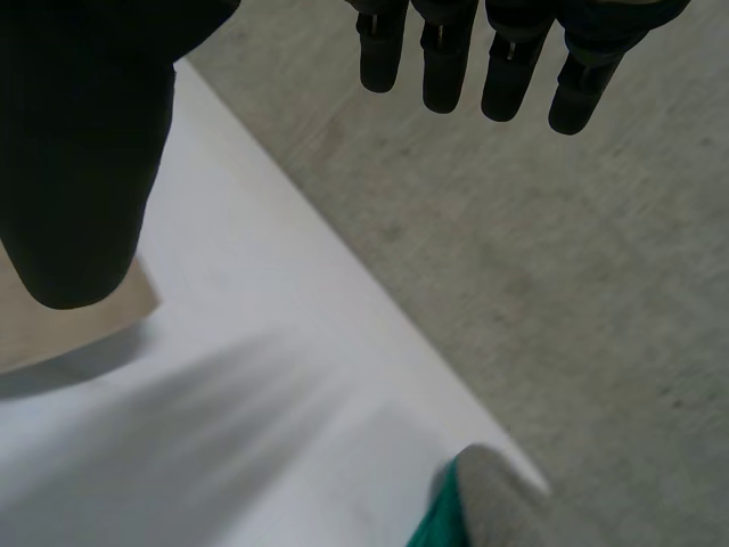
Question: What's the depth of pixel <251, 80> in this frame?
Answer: Roughly 74.9 cm.

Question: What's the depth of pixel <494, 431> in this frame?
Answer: Roughly 63.7 cm.

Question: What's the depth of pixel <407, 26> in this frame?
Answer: Roughly 65.4 cm.

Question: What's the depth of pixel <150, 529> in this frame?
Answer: Roughly 21.2 cm.

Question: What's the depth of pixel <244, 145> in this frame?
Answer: Roughly 68.9 cm.

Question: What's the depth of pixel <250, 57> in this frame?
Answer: Roughly 74.6 cm.

